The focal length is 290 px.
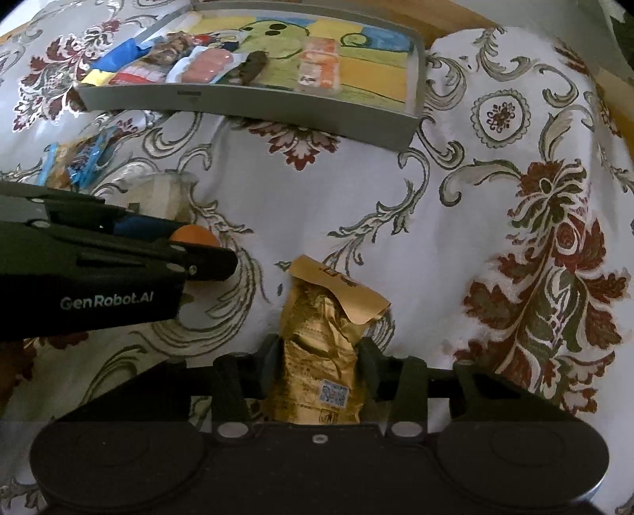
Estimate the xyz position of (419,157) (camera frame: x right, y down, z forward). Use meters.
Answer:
(0.081, -0.096, 0.222)

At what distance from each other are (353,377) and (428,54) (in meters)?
0.367

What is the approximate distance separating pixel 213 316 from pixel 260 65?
0.243 m

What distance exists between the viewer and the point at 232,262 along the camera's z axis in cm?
16.1

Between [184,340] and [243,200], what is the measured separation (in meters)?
0.113

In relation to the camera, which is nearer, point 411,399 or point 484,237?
point 411,399

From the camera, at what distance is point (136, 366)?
13.5 cm

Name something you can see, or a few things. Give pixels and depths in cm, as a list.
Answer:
- tray (253, 105): 20.5 cm
- crinkled gold snack pouch (322, 337): 13.8 cm

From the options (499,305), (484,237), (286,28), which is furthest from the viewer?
(286,28)

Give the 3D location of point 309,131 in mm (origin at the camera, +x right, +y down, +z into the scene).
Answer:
(-9, -113, 217)

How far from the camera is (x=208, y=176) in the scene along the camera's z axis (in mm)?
220

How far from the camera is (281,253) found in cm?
20.2

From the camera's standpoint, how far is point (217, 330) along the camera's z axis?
0.525 ft

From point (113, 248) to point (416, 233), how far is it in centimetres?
18.5

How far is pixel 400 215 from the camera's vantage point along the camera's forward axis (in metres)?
0.216

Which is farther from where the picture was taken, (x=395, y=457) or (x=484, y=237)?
(x=484, y=237)

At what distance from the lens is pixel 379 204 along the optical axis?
8.55 inches

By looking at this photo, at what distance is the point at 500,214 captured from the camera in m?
0.175
